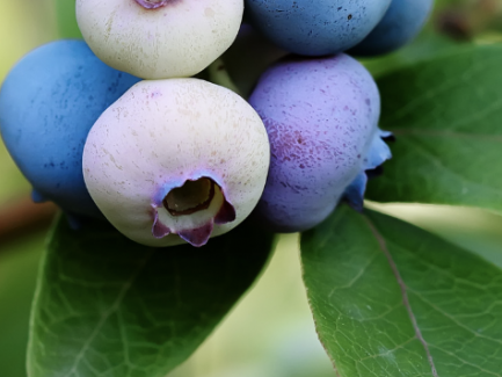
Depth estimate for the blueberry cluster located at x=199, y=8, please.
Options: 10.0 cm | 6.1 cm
10.0 cm
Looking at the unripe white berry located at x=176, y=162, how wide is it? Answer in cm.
1.2 cm
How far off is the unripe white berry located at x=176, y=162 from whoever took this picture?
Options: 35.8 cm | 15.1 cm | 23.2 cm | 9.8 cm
9.8 cm
